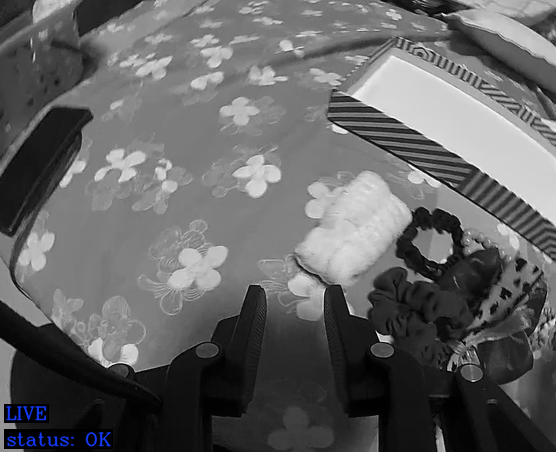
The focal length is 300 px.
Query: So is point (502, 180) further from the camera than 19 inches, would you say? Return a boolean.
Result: False
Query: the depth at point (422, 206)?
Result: About 9.3 inches.
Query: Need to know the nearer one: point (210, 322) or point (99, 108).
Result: Point (210, 322).
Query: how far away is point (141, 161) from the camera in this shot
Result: About 9.5 inches.
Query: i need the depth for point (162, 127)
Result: About 10.3 inches.
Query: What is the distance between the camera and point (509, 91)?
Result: About 15.7 inches.
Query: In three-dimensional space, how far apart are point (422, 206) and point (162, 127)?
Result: About 9.9 inches.
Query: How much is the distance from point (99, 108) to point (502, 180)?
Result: About 18.1 inches.
